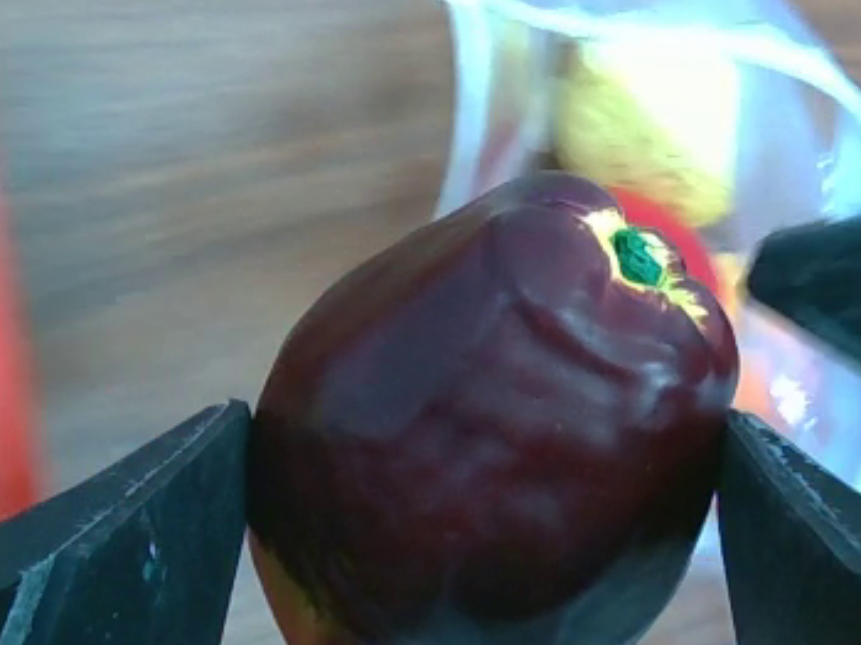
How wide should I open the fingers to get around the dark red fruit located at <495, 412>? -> 7.7 centimeters
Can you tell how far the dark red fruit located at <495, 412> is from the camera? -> 12.0 centimeters
